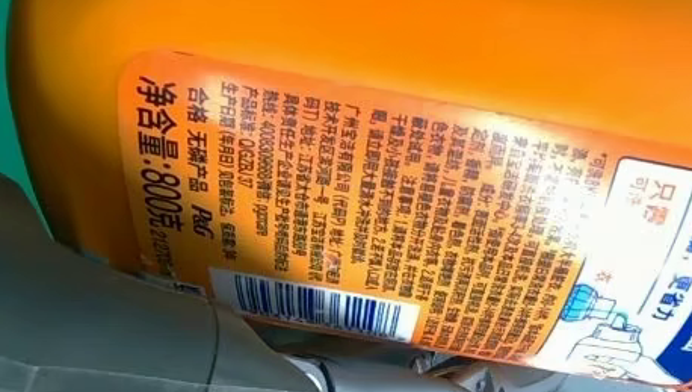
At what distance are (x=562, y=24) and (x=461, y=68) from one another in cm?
1.3

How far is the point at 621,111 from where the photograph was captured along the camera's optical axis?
3.04 inches

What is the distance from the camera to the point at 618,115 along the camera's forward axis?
0.254 feet

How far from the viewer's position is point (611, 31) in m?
0.077

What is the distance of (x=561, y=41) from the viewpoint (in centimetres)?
7.7

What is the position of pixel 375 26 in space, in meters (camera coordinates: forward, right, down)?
(0.079, 0.004, -0.020)

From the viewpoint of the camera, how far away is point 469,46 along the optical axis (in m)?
0.078

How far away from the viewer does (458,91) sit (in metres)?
0.079

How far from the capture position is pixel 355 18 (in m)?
0.079

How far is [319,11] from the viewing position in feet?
0.259

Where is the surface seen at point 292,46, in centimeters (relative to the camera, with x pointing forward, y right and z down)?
(8.0, -0.6, -1.8)

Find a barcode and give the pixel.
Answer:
(319, 306)
